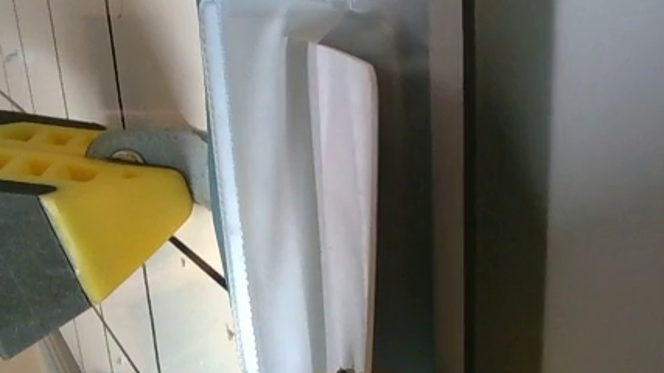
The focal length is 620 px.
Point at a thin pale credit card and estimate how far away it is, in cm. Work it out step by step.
Pixel: (345, 226)
Edges: (342, 52), (342, 367)
Apparent span = 367 - 52 = 315 px
True span: about 4.3 cm
Depth = focal length * true span / apparent span = 620 * 4.3 / 315 = 8.5 cm
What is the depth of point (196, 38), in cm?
16.1
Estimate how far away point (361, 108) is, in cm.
7.4
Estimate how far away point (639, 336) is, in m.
0.07
